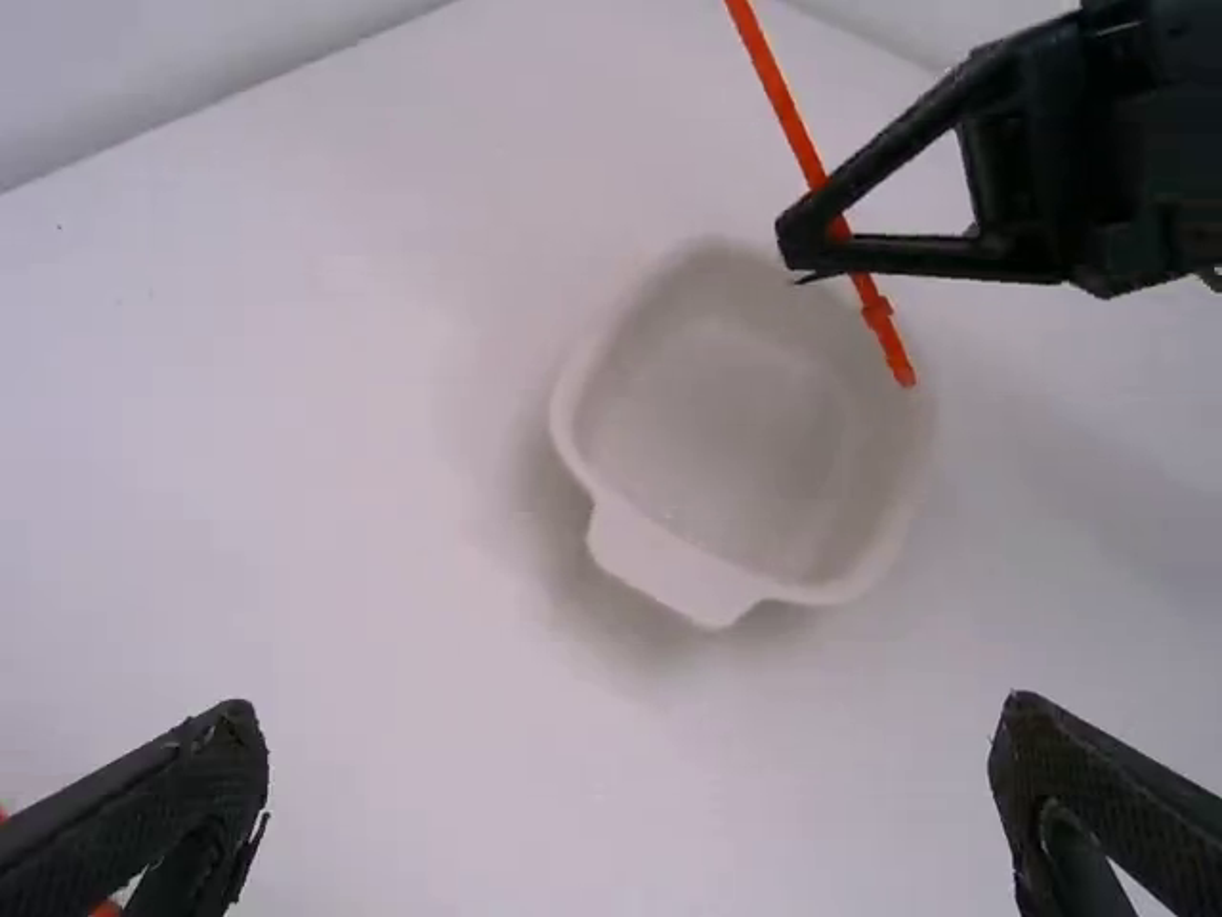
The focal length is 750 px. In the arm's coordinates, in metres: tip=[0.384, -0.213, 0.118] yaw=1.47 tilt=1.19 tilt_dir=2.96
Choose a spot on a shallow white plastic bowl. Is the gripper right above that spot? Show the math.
Shallow white plastic bowl: pixel (671, 564)
Where the gripper would land: below the picture
Gap right in the picture ~ 0.036 m
Gap up in the picture ~ 0.101 m
Picture right, in the arm's axes = (cos(yaw), sin(yaw)) = (cos(1.47), sin(1.47)) = (0.101, 0.995)
Picture up, in the arm's axes = (-sin(yaw), cos(yaw)) = (-0.995, 0.101)
Move = gap right * picture right + gap up * picture up = 0.036 * (0.101, 0.995) + 0.101 * (-0.995, 0.101) = (-0.097, 0.046) m
Target = tip + move = (0.384, -0.213) + (-0.097, 0.046) = (0.287, -0.167) m
Distance to move = sqrt((-0.097)**2 + 0.046**2) = 0.107 m
Lined up (within 0.02 m)? 0.107 >= 0.02, so no
